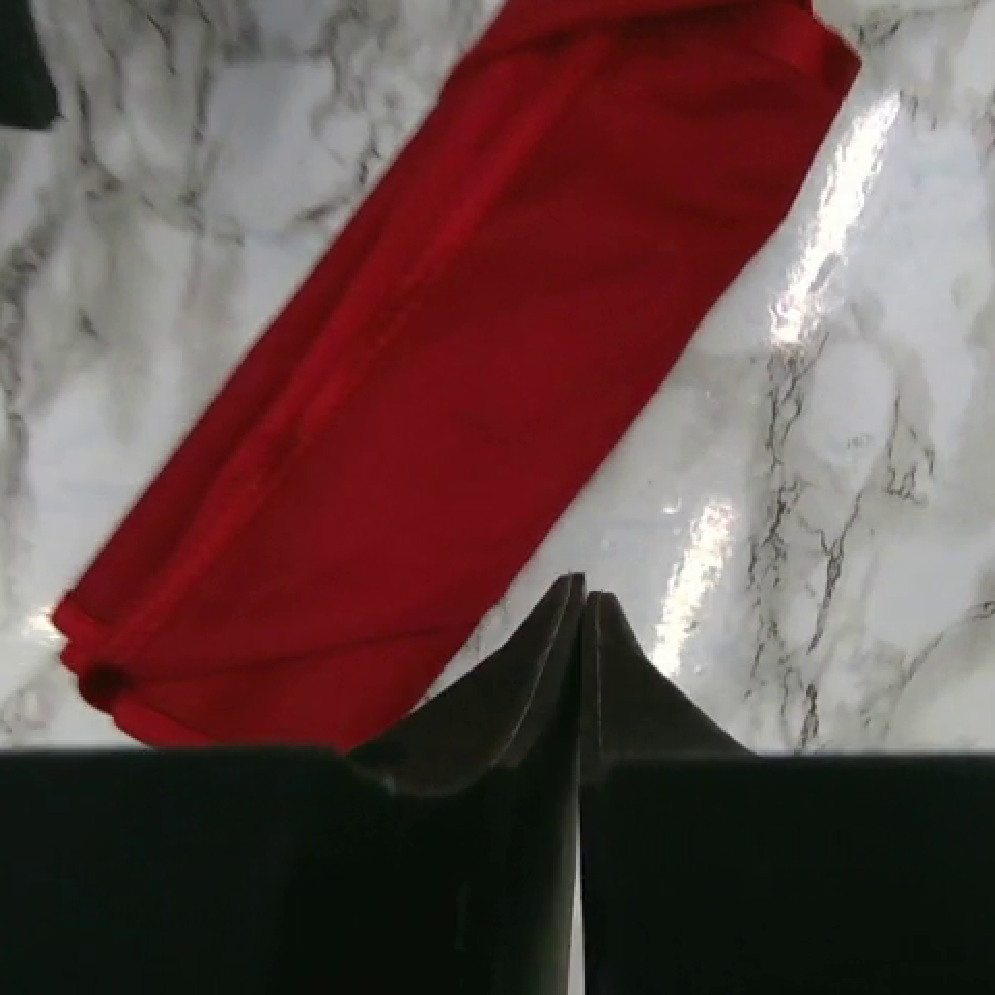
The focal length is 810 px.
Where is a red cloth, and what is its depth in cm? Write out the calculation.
Location: (612, 154)
Endpoints: (324, 261), (597, 463)
Size in pixels = sqrt((597 - 324)^2 + (463 - 261)^2) = 340 px
True size ≈ 8.4 cm
Distance from the camera = focal length * true size / size in pixels = 810 * 8.4 / 340 = 20.0 cm
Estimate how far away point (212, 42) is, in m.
0.196
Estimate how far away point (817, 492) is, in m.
0.229
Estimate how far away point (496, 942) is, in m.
0.065
